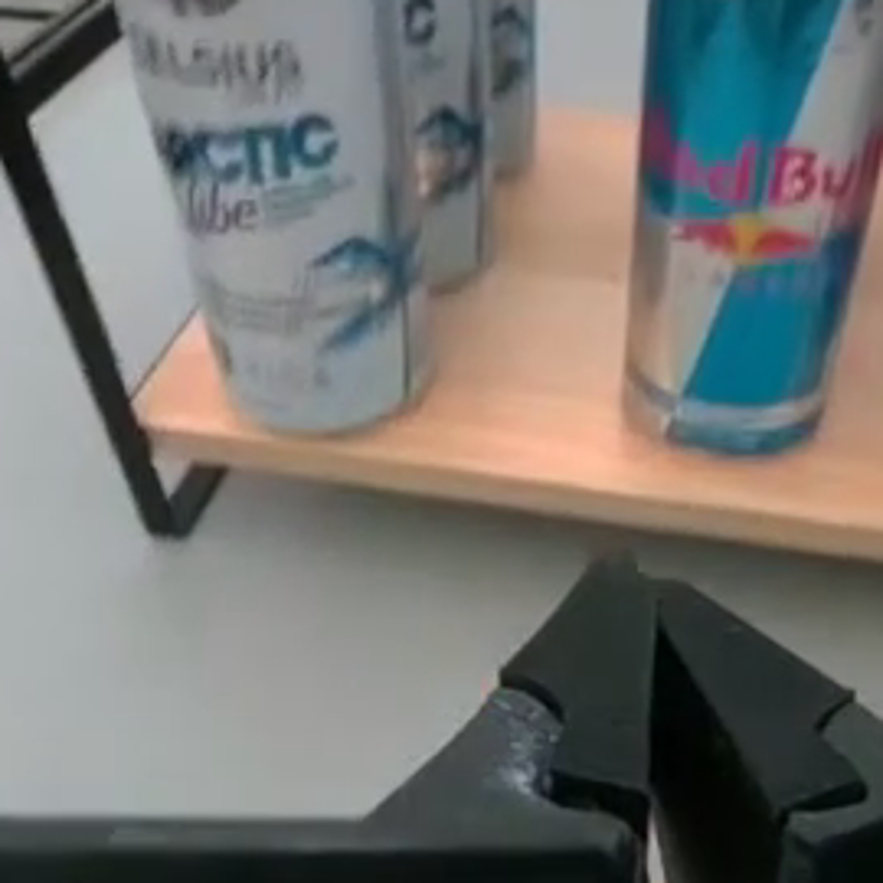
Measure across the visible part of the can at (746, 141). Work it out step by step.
True size ≈ 5.0 cm
Opposite edges: (643, 135), (881, 150)
Apparent size = √((881 − 643)² + (150 − 135)²) = 238 px
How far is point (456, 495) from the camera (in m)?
0.281
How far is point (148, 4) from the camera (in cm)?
20.1
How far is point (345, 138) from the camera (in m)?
0.226
